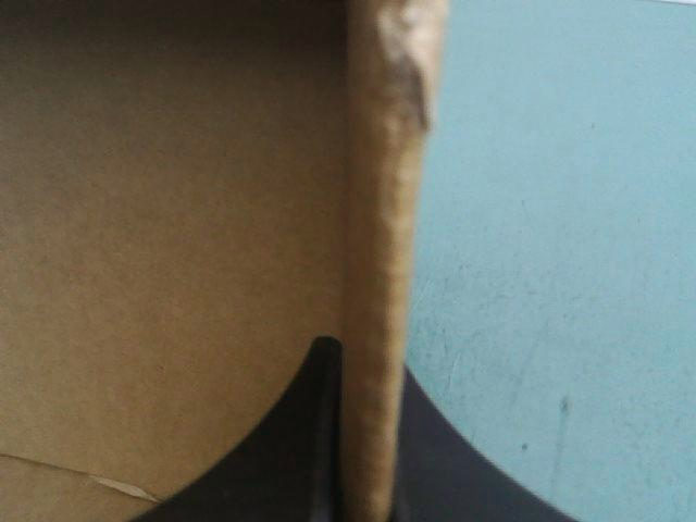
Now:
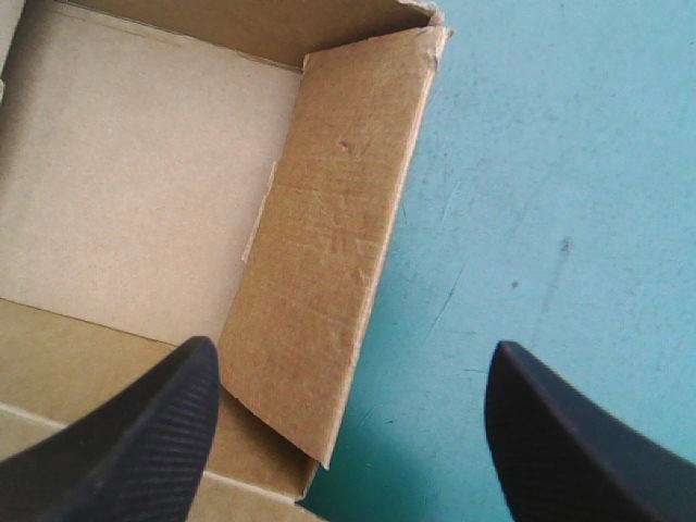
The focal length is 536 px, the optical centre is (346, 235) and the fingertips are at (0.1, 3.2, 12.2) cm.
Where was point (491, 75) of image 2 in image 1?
[472, 261]
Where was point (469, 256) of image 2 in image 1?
[478, 421]
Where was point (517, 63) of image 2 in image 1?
[492, 249]
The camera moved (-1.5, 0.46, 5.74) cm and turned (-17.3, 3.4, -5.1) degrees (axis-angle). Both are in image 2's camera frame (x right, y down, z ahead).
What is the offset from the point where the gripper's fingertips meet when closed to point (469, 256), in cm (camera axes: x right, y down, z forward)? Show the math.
In image 1: (478, 421)
Lens distortion: small
Without the rotation = (478, 421) rotated by (17.3, -3.4, 5.1) degrees = (429, 260)
Disparity in x = 429 - 469 = -40 px
Pixels from centre = 429 - 346 = 83 px
Depth = (focal length * move right - pixels from centre * move ahead) / disparity = (536 * (-1.5) - 83 * 5.74) / (-40) = (-804 - 476.42) / (-40) = -1280.42 / (-40) = 32.0 cm
Right of the camera = (x - centre x) * depth / focal length = (469 - 346) * 32.0 / 536 = 7.3 cm
Down from the camera = (y - centre y) * depth / focal length = (256 - 235) * 32.0 / 536 = 1.3 cm
Offset = (right, down, depth) - fingertips = (7.3, 1.3, 32.0) - (0.1, 3.2, 12.2) = (7.2, -1.9, 19.8) cm
Between the fingers? no
